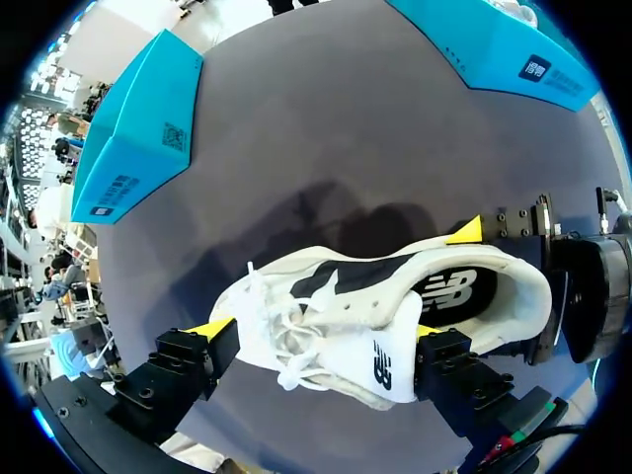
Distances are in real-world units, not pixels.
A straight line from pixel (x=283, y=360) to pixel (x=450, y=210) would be 19.9 cm long.
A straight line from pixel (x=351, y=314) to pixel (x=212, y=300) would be 21.7 cm long.
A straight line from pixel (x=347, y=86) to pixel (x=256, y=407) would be 46.0 cm long.
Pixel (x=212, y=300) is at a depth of 24.8 cm.
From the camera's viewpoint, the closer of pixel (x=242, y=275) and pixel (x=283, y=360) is pixel (x=283, y=360).
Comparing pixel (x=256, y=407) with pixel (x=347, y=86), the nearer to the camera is pixel (x=347, y=86).
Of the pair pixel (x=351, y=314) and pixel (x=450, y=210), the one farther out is pixel (x=450, y=210).
